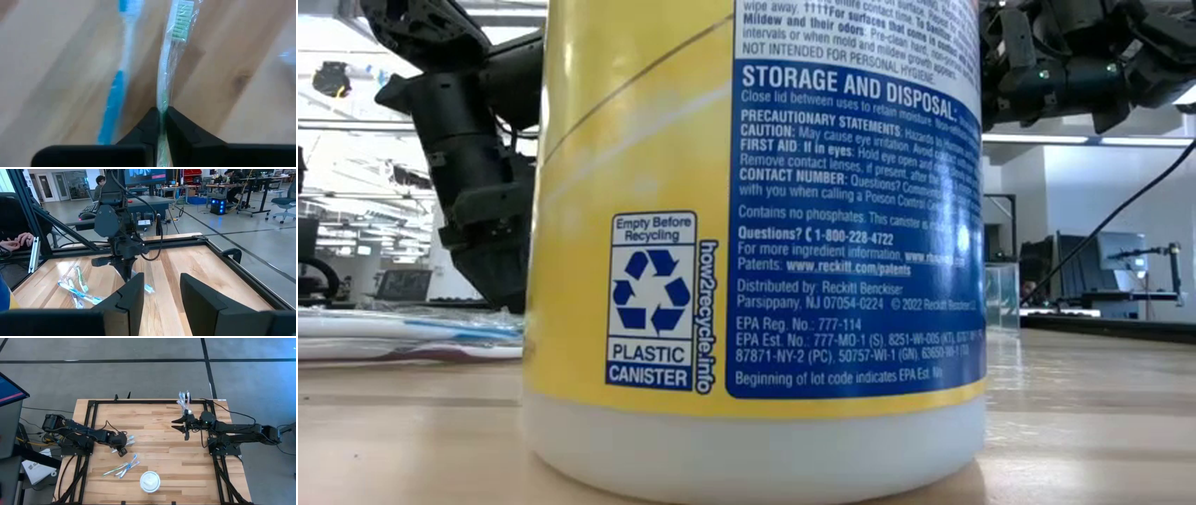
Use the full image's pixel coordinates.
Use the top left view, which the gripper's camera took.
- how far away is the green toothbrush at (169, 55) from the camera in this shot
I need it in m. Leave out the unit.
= 0.109
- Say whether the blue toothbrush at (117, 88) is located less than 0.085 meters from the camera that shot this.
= no
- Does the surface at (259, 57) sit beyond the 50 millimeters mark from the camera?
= yes
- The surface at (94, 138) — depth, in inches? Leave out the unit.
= 4.1
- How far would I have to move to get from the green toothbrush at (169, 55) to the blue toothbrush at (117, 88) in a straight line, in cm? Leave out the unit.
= 4.4
